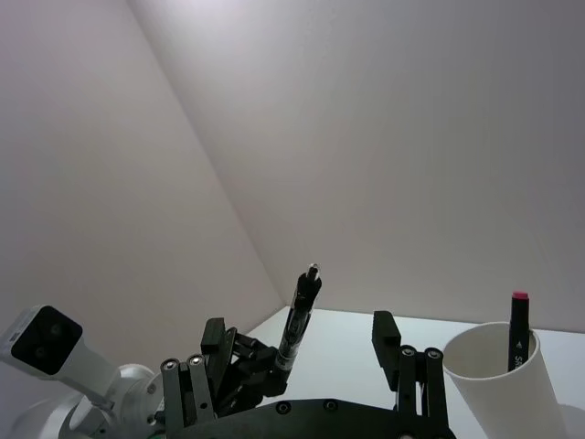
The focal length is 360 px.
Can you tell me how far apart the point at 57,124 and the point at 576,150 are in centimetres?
86.6

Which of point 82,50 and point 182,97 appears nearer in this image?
point 82,50

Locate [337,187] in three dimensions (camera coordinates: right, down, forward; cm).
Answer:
(9.2, -6.2, 68.5)

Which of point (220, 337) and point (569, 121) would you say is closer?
point (220, 337)

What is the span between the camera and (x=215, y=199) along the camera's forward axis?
96.4cm

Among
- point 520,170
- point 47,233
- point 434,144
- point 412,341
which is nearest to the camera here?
point 520,170

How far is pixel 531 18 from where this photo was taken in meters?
0.35

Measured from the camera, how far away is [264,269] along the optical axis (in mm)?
1051

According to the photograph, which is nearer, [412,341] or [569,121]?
[569,121]

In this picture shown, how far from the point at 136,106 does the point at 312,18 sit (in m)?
0.50

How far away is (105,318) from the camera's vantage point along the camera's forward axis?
0.77m

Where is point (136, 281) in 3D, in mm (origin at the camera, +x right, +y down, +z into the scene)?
(-348, 140, 817)

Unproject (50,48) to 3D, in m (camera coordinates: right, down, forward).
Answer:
(-0.493, -0.354, 0.737)

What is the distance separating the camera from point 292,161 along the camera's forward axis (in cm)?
74.5

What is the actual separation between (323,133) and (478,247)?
1.039ft

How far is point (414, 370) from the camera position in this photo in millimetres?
142

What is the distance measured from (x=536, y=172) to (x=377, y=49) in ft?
0.83

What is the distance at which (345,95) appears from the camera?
1.877 feet

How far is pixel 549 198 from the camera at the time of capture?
1.345ft

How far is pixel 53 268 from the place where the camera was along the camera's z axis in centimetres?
71.1

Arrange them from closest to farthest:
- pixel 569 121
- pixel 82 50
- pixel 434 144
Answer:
pixel 569 121, pixel 434 144, pixel 82 50

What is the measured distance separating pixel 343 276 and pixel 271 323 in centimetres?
31.5

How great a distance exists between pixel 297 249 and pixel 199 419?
2.501ft
